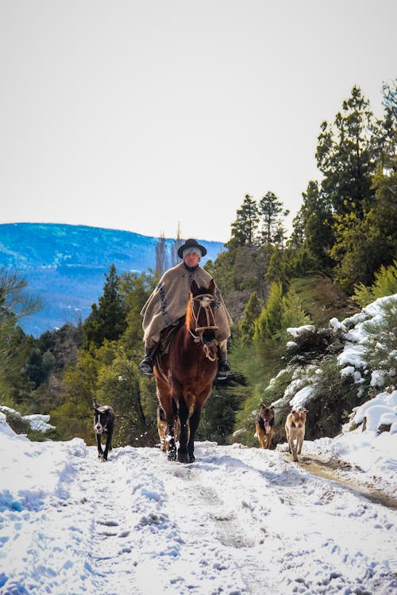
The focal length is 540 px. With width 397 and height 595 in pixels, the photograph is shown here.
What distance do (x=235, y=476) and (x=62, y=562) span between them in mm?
3711

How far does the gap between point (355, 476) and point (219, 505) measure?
2.71m

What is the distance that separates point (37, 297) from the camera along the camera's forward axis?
26.2 m

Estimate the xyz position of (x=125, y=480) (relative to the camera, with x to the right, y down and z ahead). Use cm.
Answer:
(-92, 229, 677)

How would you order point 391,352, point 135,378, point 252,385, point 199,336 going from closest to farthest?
point 199,336 < point 391,352 < point 252,385 < point 135,378

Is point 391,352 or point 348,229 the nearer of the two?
point 391,352

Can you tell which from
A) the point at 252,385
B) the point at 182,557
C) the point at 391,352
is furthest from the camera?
the point at 252,385

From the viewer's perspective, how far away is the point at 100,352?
44.1 meters

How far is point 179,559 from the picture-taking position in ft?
12.8

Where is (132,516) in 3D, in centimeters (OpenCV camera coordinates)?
(-60, 200, 496)

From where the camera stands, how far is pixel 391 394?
9.73 metres

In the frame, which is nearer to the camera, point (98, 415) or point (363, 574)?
point (363, 574)

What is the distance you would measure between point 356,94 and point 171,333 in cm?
2785

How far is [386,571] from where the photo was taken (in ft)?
11.1

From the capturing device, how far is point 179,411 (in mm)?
9047

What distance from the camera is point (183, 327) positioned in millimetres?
9164

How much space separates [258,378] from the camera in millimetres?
17266

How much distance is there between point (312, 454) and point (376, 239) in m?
15.6

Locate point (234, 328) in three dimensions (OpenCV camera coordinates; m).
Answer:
(2.82, 2.44, 42.28)

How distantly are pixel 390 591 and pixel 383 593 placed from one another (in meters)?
0.04

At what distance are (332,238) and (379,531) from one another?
29603mm

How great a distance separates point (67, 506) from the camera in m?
5.14
